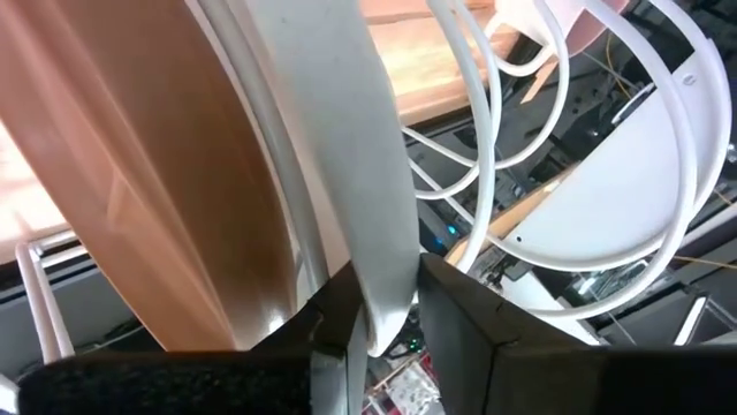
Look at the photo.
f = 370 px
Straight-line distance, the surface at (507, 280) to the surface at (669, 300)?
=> About 71.6 inches
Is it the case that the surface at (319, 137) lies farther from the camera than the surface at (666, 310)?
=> No
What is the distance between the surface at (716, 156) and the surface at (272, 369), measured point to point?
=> About 9.3 inches
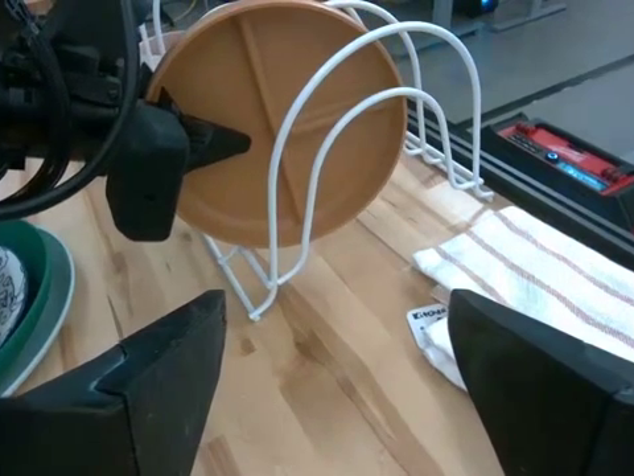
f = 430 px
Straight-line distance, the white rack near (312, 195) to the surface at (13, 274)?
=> About 10.2 inches
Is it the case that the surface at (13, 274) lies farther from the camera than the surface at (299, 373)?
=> Yes
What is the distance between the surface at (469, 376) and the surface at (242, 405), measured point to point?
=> About 8.7 inches
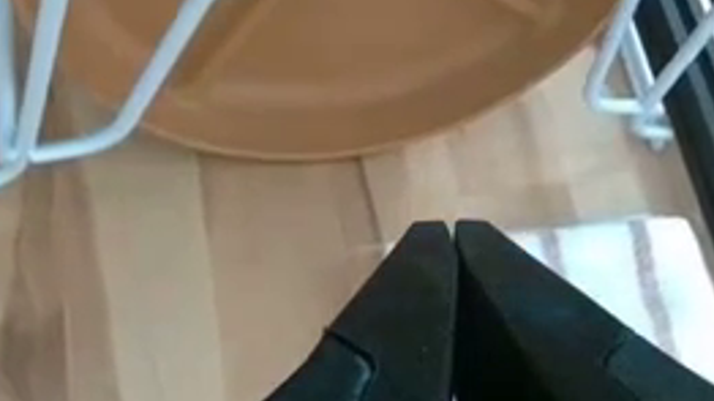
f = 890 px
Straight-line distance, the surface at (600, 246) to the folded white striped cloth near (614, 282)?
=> About 0.5 inches
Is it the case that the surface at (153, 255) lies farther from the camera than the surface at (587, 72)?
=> No
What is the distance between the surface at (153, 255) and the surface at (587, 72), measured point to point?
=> About 7.0 inches
